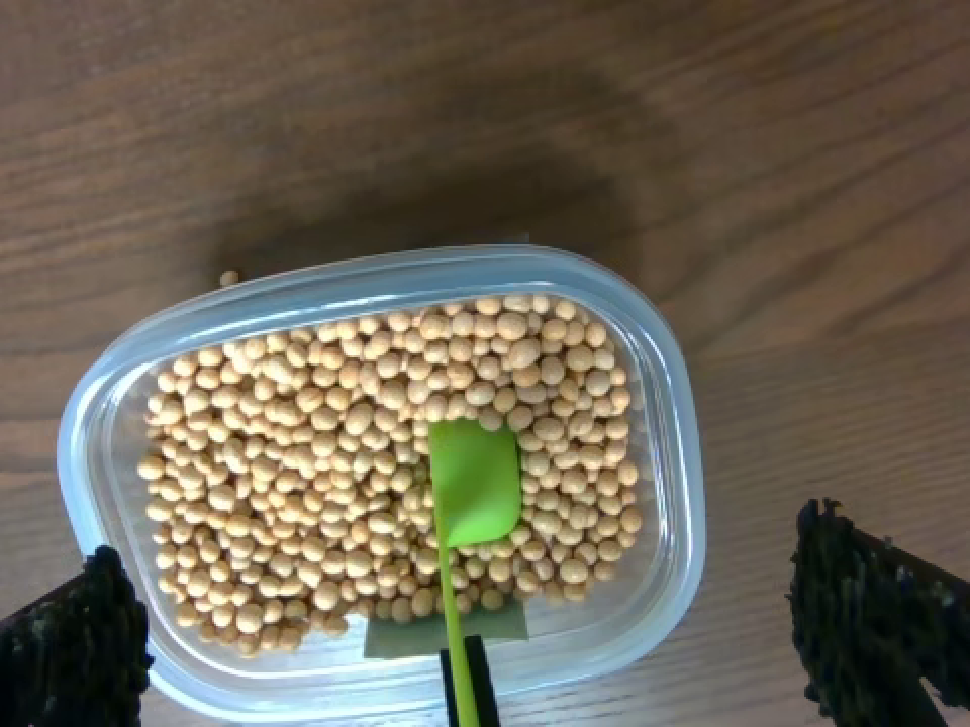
fingers to the scoop at (473, 453) how far
Round it. Say it as you would aloud.

Eight centimetres

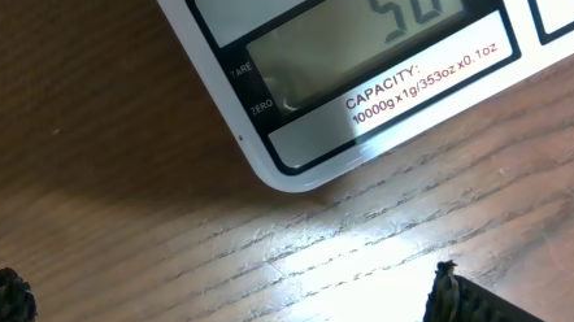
fingers to the scale at (357, 22) how far
Round it. Say it as you would aloud.

Seven centimetres

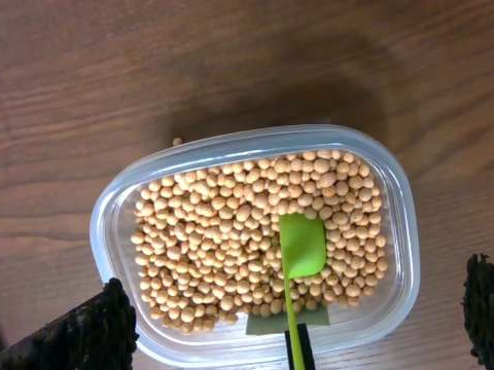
fingers to the scoop at (302, 230) how far
Round it. Say it as you would aloud.

Eight centimetres

